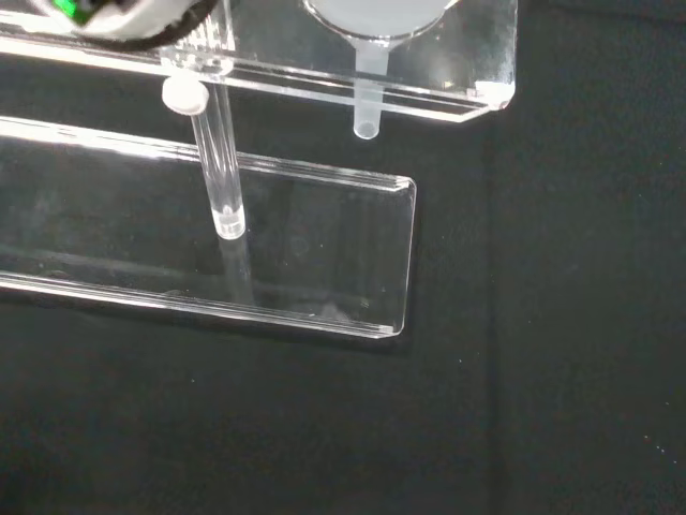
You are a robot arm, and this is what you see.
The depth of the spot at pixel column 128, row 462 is 0.307 m.
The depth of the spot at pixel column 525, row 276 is 0.365 m.
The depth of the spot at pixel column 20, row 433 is 0.308 m.
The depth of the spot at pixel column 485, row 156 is 0.397 m.
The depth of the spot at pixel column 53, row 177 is 0.364 m.
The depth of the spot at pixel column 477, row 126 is 0.405 m.
